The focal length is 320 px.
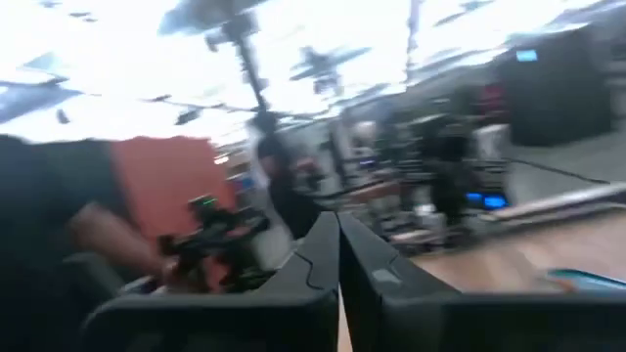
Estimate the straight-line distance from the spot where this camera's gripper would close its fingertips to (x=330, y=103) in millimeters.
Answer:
4015

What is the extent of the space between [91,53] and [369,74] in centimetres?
323.7

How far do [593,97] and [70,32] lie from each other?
5.95 metres

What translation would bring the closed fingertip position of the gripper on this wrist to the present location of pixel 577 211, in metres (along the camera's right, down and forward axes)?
(0.553, 0.061, 0.553)

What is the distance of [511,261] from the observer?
0.57 metres

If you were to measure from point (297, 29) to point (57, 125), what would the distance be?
9.799 feet

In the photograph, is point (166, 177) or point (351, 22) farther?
point (351, 22)

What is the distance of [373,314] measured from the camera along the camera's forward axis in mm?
67

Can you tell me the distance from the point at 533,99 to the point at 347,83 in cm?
222.1

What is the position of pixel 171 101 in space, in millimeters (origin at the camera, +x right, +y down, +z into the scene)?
(-1643, -853, 3644)

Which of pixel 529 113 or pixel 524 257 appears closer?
pixel 524 257

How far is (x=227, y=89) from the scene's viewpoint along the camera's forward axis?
12.266 ft

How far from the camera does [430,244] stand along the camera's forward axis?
0.74 meters

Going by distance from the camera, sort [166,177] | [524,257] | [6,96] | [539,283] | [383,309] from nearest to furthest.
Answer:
[383,309] → [539,283] → [524,257] → [166,177] → [6,96]

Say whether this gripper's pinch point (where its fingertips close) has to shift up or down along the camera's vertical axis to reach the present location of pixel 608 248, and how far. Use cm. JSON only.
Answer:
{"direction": "down", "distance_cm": 10.4}

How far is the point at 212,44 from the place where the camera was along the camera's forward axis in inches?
144.67

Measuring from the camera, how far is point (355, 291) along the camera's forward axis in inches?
3.26

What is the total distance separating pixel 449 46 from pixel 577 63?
1.44 meters

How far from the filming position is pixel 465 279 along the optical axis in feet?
1.86

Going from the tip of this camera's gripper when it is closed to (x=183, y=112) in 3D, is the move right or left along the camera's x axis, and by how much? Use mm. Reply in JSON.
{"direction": "left", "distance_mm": 1532}

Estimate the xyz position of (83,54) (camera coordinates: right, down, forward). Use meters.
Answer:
(-2.544, -1.334, 3.450)

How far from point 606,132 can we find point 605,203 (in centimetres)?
413.2

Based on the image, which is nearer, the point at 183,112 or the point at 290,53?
the point at 183,112

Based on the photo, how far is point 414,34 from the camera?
3892 millimetres

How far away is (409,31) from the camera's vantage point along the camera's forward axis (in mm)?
3918

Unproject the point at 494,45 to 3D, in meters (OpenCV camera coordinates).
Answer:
(2.205, -1.567, 3.783)

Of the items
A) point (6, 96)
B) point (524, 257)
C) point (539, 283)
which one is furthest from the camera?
point (6, 96)
